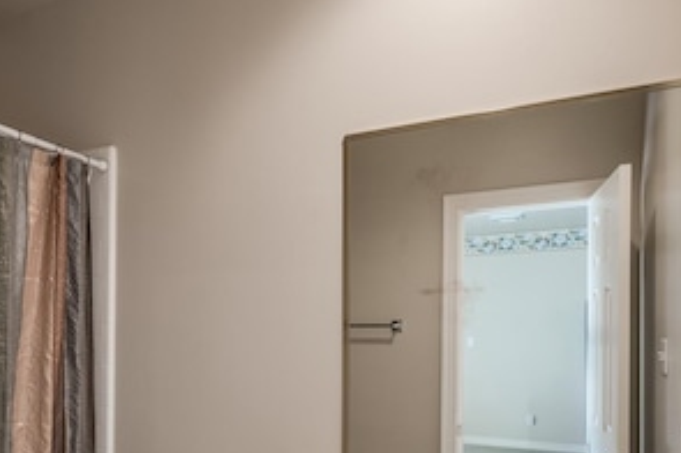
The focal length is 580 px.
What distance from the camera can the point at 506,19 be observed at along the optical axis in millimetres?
1608

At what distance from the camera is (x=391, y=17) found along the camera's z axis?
5.61 ft

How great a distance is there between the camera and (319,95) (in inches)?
68.8

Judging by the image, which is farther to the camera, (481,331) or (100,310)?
(100,310)

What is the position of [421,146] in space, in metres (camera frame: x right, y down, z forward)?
(0.19, -0.19, 1.63)

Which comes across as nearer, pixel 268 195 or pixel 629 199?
pixel 629 199

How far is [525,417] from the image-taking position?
1.43 m

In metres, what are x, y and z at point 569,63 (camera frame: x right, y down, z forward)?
(0.51, -0.35, 1.54)

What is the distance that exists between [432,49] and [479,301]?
2.17 ft

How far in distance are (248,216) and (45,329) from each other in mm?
723

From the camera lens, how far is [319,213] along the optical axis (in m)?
1.69

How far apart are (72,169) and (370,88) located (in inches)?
38.7

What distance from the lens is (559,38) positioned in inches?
61.4

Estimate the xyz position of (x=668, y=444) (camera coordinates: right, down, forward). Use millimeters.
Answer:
(693, 484, 1326)

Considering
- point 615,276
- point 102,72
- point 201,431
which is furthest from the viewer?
point 102,72

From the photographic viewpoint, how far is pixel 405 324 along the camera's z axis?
1.57 metres

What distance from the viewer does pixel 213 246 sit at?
1783mm

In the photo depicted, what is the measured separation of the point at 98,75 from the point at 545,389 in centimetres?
175

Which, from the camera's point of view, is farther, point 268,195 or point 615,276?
point 268,195

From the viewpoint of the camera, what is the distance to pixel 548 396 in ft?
4.68

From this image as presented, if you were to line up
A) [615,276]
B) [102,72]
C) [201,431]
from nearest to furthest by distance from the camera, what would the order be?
[615,276] < [201,431] < [102,72]

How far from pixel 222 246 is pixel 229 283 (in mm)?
118

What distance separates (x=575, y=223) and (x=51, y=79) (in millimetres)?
1829
